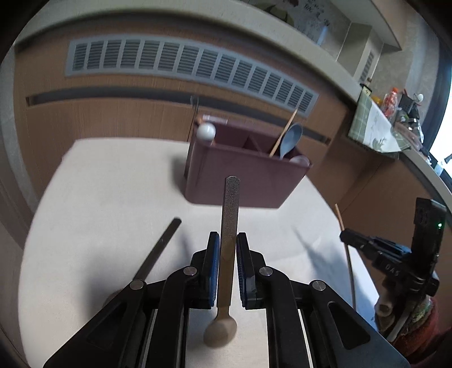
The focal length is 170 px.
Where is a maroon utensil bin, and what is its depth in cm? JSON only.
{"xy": [239, 151], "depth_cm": 20.2}
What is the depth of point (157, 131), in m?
0.338
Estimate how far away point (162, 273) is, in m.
0.167
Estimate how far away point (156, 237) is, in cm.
19.7
